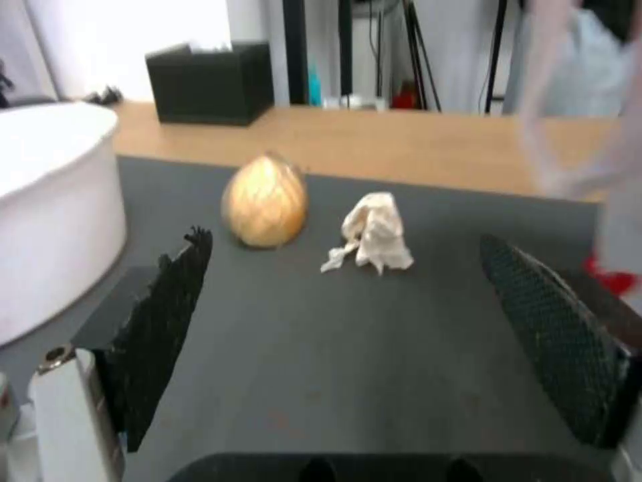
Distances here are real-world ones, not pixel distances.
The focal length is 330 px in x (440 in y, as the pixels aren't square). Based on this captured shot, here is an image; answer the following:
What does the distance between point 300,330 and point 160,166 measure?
355 millimetres

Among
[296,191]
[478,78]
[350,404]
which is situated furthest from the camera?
[478,78]

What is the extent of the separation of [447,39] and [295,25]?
233.6cm

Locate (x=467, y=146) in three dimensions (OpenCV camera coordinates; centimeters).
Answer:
(21.3, -10.3, 47.5)

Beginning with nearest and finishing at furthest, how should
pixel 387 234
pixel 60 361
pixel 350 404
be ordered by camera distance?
pixel 60 361
pixel 350 404
pixel 387 234

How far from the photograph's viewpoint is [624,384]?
0.068m

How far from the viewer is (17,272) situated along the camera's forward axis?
229 millimetres

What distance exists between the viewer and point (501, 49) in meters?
2.441

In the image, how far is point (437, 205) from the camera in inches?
14.09

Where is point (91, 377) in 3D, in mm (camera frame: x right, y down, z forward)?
(-48, 21, 67)

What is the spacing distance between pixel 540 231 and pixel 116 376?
35.5cm

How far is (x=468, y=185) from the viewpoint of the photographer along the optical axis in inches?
15.26

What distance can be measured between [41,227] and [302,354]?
201 mm

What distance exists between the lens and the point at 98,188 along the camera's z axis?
27.6 centimetres

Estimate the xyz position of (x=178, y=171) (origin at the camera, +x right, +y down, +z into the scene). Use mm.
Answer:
(-207, -74, 467)

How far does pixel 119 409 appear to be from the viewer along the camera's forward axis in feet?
0.236

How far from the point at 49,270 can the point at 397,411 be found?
0.873 ft

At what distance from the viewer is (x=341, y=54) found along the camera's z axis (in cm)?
126.5

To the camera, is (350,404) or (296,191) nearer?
(350,404)

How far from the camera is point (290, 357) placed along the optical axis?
22.7 cm

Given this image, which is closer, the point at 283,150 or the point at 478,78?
the point at 283,150

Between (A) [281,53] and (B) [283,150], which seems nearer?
(B) [283,150]
